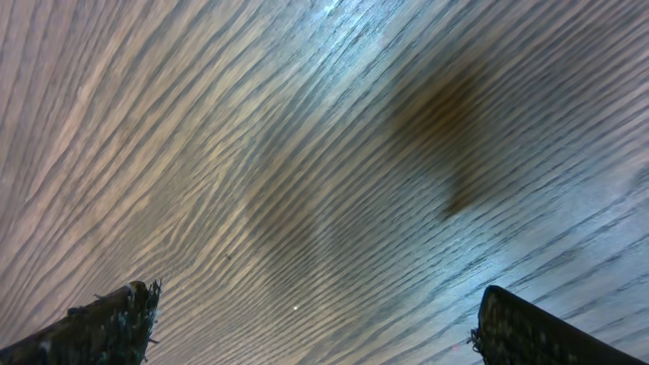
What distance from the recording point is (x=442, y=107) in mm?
110

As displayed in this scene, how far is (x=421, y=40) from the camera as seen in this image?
4.12 inches

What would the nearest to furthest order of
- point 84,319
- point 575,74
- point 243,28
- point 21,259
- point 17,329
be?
point 84,319 → point 575,74 → point 243,28 → point 21,259 → point 17,329

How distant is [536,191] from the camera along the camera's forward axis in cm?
11.1

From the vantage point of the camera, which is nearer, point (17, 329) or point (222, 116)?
point (222, 116)

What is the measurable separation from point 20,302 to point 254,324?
182 mm

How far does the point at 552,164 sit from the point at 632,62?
0.034 metres

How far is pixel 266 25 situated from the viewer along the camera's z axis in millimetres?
116

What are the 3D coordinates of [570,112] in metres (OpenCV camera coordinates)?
(0.077, -0.021, 0.100)

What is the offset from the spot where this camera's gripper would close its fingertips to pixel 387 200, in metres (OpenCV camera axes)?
(0.026, -0.027, 0.032)

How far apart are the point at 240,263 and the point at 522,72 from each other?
13.7 cm

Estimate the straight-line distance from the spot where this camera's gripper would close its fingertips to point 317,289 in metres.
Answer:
0.059

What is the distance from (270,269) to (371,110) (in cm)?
8.7

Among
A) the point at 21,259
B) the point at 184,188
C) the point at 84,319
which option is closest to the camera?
the point at 84,319

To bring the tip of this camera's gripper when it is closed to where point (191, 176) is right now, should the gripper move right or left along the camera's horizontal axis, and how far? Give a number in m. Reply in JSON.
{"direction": "left", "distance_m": 0.059}

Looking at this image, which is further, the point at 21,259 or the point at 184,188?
the point at 21,259

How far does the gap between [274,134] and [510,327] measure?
99 mm

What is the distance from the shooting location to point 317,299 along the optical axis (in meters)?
0.153

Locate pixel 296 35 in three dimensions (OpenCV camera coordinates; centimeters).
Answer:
(-0.9, -5.1, 11.5)

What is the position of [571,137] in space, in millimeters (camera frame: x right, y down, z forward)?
(79, -14, 103)

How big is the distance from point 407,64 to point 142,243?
0.156 meters

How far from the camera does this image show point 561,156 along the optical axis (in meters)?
0.105

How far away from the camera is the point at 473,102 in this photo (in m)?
0.107

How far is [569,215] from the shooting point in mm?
111

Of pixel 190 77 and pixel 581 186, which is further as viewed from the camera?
pixel 190 77

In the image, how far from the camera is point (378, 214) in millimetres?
130

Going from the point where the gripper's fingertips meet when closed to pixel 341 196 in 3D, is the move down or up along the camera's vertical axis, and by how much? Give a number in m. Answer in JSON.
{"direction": "up", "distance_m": 0.029}
